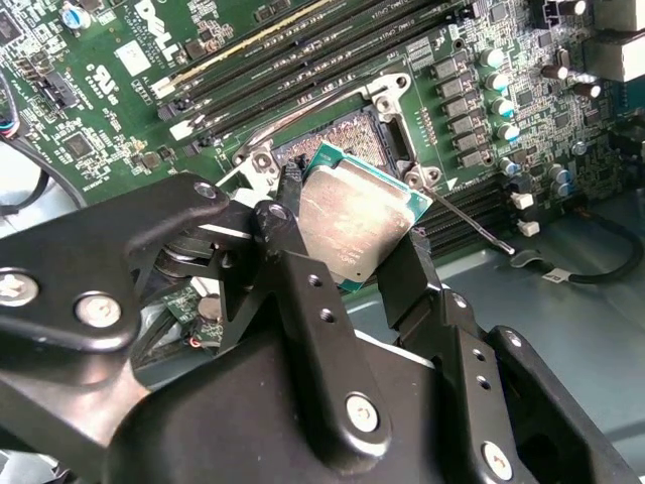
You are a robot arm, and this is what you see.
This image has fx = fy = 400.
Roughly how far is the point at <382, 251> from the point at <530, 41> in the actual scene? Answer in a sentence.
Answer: The Euclidean distance from the point at <382, 251> to the point at <530, 41> measures 0.141 m.
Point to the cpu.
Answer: <355, 223>
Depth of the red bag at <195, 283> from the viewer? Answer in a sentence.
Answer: I can't spot any red bag.
